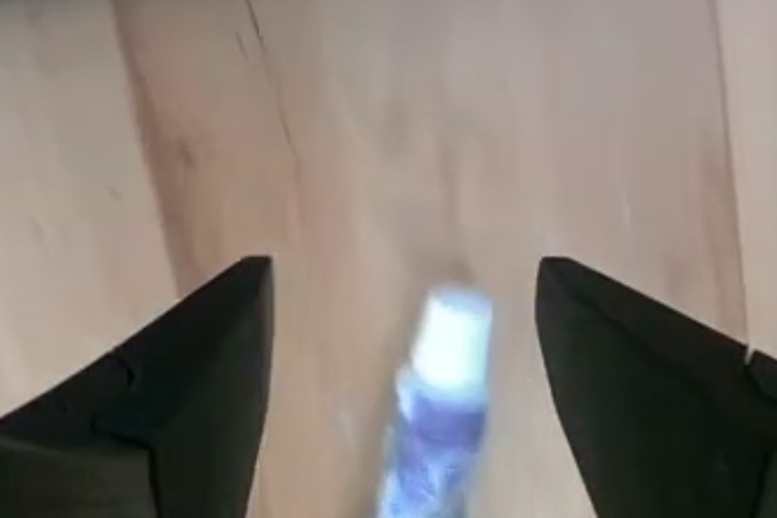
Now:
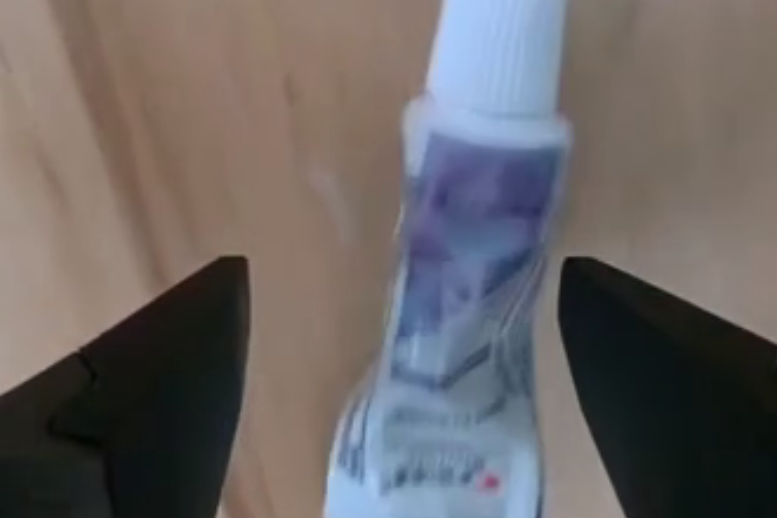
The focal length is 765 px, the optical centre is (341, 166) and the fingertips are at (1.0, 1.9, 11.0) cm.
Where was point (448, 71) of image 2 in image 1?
[427, 360]
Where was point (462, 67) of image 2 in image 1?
[435, 358]
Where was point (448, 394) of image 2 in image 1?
out of view
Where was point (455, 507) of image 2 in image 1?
out of view
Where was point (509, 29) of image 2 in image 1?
[462, 341]
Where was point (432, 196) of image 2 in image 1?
[415, 430]
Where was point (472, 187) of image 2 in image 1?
[438, 428]
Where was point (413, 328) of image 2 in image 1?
[398, 509]
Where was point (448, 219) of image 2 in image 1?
[424, 445]
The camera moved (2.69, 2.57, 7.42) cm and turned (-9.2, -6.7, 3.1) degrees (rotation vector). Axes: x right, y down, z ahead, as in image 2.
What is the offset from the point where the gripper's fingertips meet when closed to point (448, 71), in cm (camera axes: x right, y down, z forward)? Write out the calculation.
In image 1: (427, 360)
Lens distortion: small
Corrected for the turn = (427, 360) rotated by (9.2, 6.7, -3.1) degrees = (523, 229)
Parallax in y = 229 - 71 = 158 px
Pixels from centre = 229 - 166 = 63 px
Depth = (focal length * move down - pixels from centre * move ahead) / parallax = (765 * 2.57 - 63 * 7.42) / 158 = (1966.05 - 467.46) / 158 = 1498.59 / 158 = 9.5 cm
Right of the camera = (x - centre x) * depth / focal length = (448 - 341) * 9.5 / 765 = 1.3 cm
Down from the camera = (y - centre y) * depth / focal length = (71 - 166) * 9.5 / 765 = -1.2 cm
Offset = (right, down, depth) - fingertips = (1.3, -1.2, 9.5) - (1.0, 1.9, 11.0) = (0.3, -3.1, -1.5) cm
Between the fingers? no
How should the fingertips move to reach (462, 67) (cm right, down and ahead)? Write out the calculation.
In image 1: (435, 358)
Lens distortion: small
Corrected for the turn = (435, 358) rotated by (9.2, 6.7, -3.1) degrees = (531, 226)
Parallax in y = 226 - 67 = 159 px
Pixels from centre = 226 - 166 = 60 px
Depth = (focal length * move down - pixels from centre * move ahead) / parallax = (765 * 2.57 - 60 * 7.42) / 159 = (1966.05 - 445.2) / 159 = 1520.85 / 159 = 9.6 cm
Right of the camera = (x - centre x) * depth / focal length = (462 - 341) * 9.6 / 765 = 1.5 cm
Down from the camera = (y - centre y) * depth / focal length = (67 - 166) * 9.6 / 765 = -1.2 cm
Offset = (right, down, depth) - fingertips = (1.5, -1.2, 9.6) - (1.0, 1.9, 11.0) = (0.5, -3.1, -1.4) cm
Between the fingers? no
